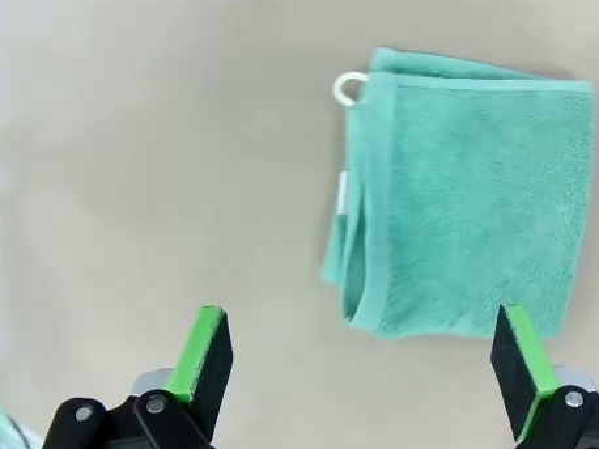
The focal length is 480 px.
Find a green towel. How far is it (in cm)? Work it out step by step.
Pixel: (459, 219)
Edge pixels: (441, 333), (481, 62)
Span in pixels = sqrt((481 - 441)^2 + (333 - 62)^2) = 274 px
Physical span: about 19.7 cm
Distance = focal length * physical span / span in pixels = 480 * 19.7 / 274 = 34.5 cm
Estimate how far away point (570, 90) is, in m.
0.303
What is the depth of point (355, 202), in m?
0.327
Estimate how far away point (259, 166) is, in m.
0.371
